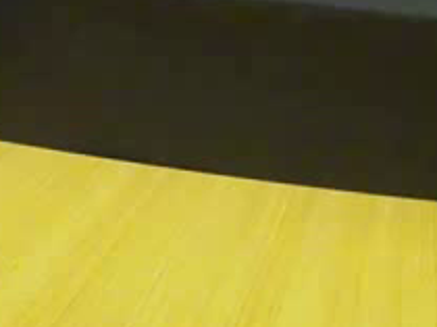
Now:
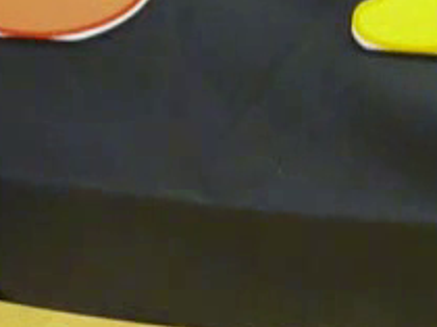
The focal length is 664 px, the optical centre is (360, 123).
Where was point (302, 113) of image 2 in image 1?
out of view
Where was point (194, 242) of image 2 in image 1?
[175, 51]
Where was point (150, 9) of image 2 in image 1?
out of view
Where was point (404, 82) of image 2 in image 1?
out of view
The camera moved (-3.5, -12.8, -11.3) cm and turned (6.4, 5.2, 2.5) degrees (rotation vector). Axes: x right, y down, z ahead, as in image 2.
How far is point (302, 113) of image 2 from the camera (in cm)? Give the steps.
Match in image 1: out of view, so can't triangulate
Estimated depth ~ 58.5 cm
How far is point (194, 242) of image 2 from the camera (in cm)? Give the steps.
Match in image 1: (175, 51)
Lens distortion: too large to triangulate
Estimated depth ~ 60.6 cm
